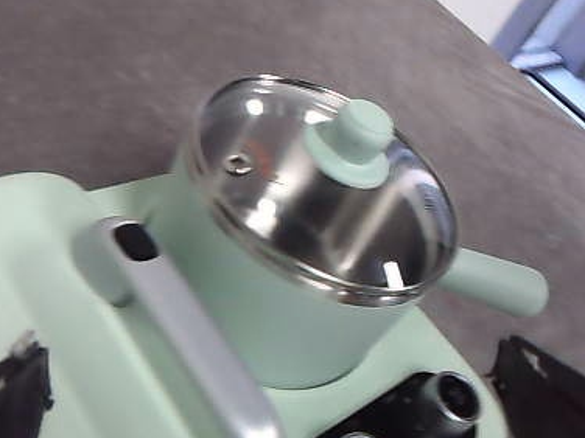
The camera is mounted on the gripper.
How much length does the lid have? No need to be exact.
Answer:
15 cm
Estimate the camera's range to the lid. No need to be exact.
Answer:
35 cm
